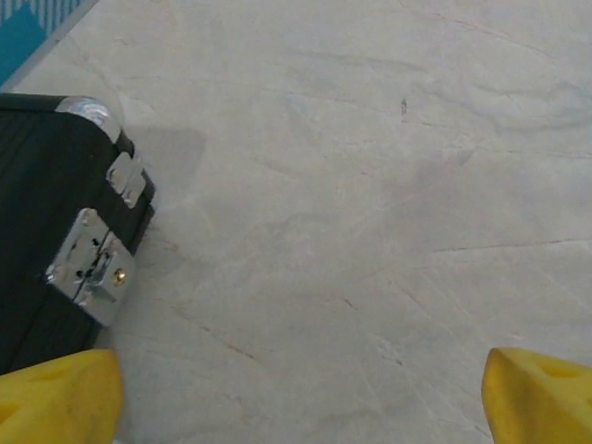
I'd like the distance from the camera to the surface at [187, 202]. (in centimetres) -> 20.9 centimetres
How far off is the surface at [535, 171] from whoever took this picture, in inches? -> 7.9 inches
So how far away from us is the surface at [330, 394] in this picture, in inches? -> 6.3 inches
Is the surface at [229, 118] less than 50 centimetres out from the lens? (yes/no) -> Yes
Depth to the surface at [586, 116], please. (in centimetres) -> 21.4 centimetres
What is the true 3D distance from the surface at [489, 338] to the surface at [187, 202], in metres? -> 0.135 metres
